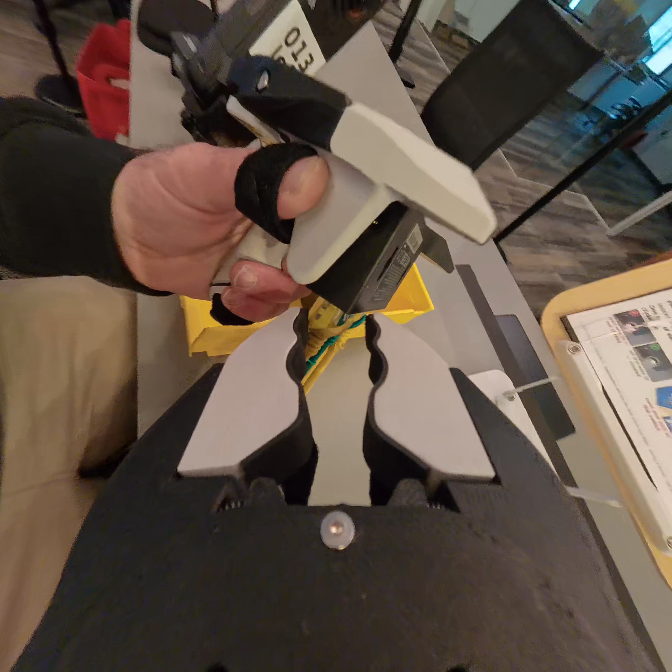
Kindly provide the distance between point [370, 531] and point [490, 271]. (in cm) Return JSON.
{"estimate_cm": 72.7}
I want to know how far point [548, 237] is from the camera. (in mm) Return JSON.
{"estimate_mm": 2529}
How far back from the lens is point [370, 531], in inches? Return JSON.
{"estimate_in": 1.9}
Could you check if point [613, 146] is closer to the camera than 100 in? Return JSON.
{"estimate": true}
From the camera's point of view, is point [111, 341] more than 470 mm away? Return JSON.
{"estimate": false}
